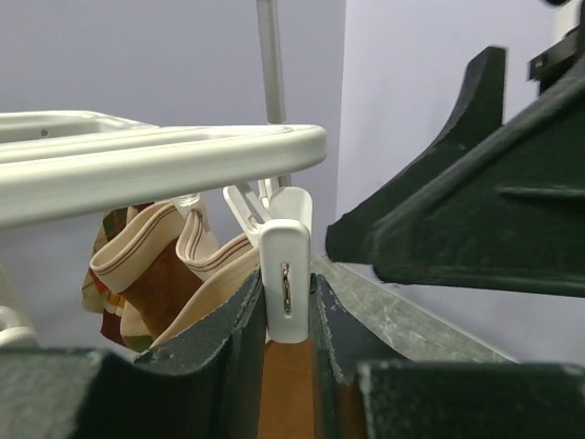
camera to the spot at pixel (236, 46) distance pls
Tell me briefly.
Close to 62.2 cm.
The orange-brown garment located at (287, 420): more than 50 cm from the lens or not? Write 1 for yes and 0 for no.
0
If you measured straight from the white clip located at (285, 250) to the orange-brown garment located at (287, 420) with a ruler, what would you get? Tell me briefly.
Straight line: 15.0 cm.
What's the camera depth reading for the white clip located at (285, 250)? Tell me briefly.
The white clip located at (285, 250) sits about 12.1 cm away.
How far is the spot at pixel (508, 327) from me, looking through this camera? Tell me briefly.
Its depth is about 68.3 cm.
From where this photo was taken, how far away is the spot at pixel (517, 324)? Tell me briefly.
It's about 66.9 cm away.
